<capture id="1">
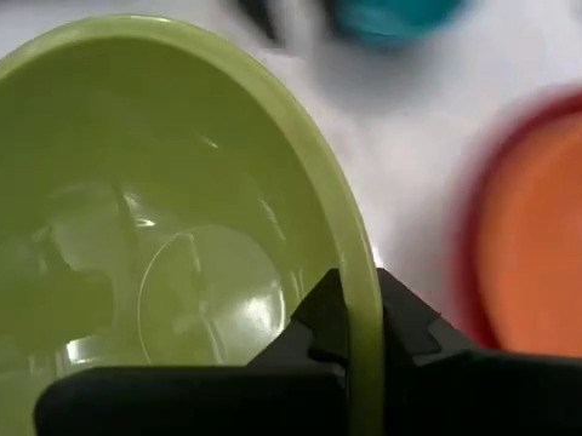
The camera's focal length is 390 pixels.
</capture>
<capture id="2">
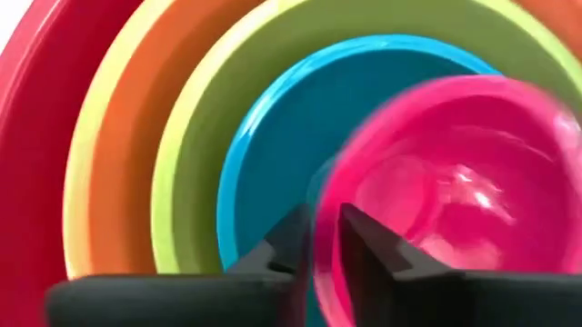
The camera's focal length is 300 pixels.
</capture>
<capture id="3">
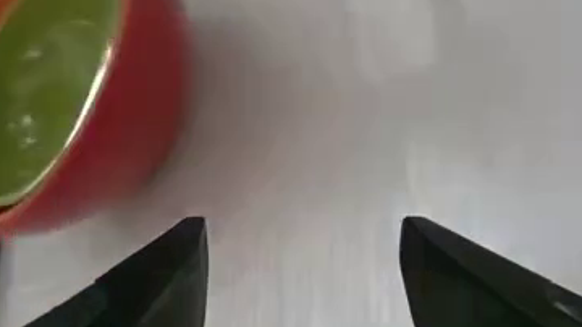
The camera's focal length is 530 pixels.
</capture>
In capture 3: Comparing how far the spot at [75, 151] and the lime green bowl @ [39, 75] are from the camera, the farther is the lime green bowl @ [39, 75].
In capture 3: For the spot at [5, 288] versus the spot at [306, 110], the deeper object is the spot at [5, 288].
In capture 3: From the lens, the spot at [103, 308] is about 0.067 m away.
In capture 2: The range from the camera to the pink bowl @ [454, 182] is 0.124 m.
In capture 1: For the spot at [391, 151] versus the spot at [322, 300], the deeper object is the spot at [391, 151].
